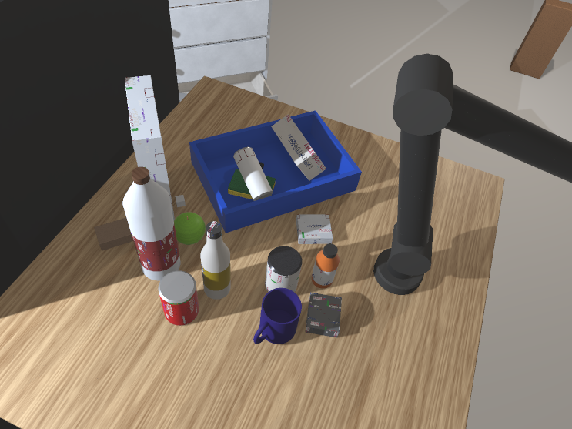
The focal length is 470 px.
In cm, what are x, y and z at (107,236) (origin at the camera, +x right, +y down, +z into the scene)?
(-41.3, 5.2, 108.1)

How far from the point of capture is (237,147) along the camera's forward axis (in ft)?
4.29

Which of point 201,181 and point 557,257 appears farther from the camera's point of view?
point 557,257

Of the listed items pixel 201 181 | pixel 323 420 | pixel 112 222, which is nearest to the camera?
pixel 323 420

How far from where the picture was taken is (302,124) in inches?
53.35

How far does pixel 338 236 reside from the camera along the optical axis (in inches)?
46.27

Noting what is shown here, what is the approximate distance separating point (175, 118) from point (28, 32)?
0.48m

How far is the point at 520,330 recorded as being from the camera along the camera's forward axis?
76.96 inches

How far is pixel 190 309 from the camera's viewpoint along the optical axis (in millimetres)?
955

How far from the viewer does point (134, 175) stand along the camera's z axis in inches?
32.80

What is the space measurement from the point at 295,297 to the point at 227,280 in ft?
0.50

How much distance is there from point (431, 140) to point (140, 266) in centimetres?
69.6

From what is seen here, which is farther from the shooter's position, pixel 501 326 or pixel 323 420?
pixel 501 326

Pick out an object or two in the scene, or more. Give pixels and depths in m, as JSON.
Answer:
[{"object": "box", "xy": [314, 229], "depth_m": 1.150}, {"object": "bottle", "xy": [215, 263], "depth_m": 0.926}]

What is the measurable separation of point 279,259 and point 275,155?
42.8 centimetres

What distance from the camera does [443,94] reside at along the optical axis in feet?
2.20

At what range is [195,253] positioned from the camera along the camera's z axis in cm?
110.9

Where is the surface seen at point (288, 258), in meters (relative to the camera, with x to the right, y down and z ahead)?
(0.005, 0.093, 0.993)
